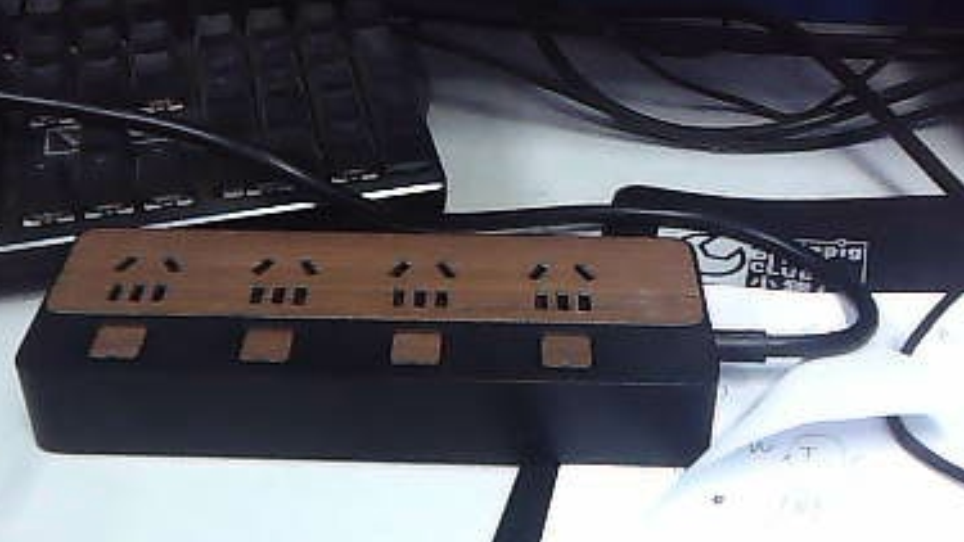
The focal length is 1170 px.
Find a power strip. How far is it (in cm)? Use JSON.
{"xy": [371, 348], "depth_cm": 32.6}
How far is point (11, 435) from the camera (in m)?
0.34
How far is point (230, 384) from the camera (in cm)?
32.0
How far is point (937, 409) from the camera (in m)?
0.34
